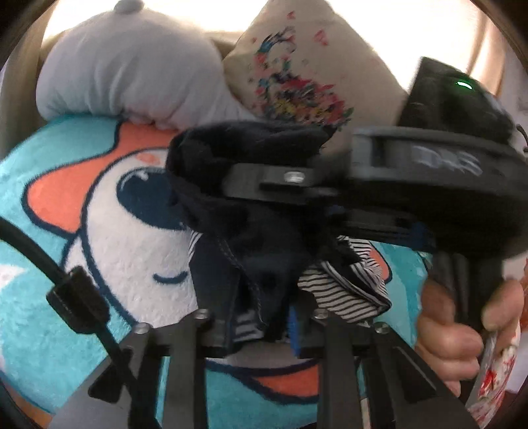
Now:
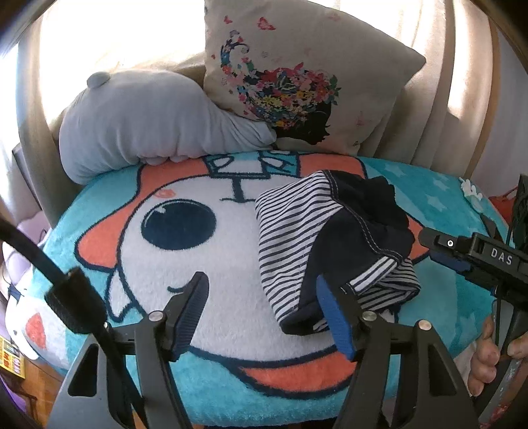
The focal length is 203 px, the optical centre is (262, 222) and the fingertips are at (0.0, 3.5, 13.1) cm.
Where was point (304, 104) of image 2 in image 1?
[314, 120]
